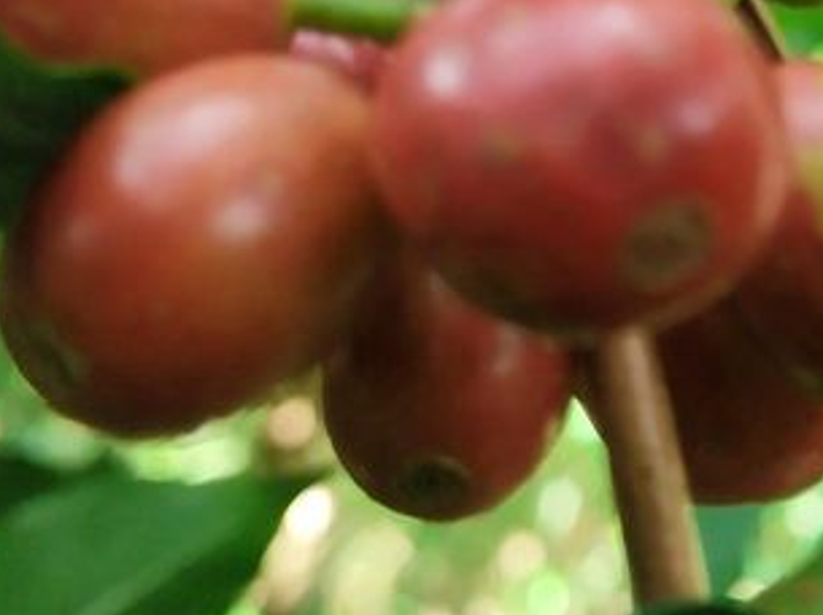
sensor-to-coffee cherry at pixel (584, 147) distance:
11.0 cm
